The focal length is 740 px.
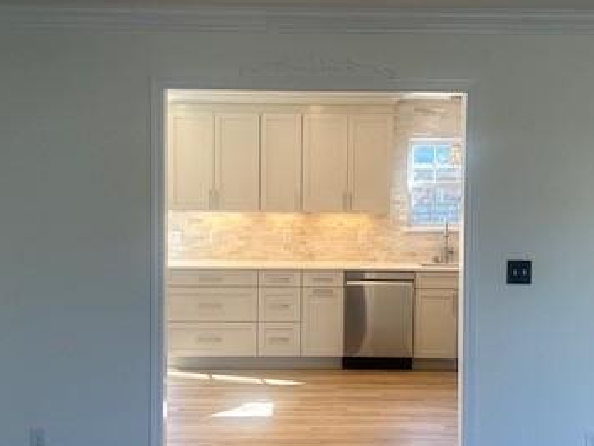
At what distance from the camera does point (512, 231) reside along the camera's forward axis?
3.62 metres

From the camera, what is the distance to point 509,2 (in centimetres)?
341

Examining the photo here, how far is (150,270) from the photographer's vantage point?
366 cm

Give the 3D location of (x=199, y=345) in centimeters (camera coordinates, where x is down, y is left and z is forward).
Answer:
(107, 85, 649)

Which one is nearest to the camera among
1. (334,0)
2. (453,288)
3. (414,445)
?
(334,0)

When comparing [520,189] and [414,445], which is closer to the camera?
[520,189]

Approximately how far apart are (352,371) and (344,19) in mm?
3632

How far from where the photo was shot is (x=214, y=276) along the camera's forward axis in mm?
6478

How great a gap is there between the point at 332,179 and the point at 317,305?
3.73 feet

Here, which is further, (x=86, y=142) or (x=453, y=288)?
(x=453, y=288)

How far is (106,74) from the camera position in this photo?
11.9 feet

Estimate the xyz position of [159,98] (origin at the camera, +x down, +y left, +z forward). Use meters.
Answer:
(-0.61, 0.67, 3.65)

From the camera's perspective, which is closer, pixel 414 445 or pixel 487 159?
pixel 487 159

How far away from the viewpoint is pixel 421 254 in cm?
698

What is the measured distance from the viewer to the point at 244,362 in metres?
6.54

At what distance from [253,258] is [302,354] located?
1.07 metres

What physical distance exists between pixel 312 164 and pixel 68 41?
330 cm

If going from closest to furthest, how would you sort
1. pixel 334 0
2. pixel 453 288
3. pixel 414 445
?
1. pixel 334 0
2. pixel 414 445
3. pixel 453 288

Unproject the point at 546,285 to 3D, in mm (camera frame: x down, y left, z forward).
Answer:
(307, -1230, 3627)

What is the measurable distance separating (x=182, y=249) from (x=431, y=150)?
2526 mm

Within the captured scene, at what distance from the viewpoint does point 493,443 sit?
3.67 metres

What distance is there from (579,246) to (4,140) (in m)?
2.85

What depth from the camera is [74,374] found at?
368cm
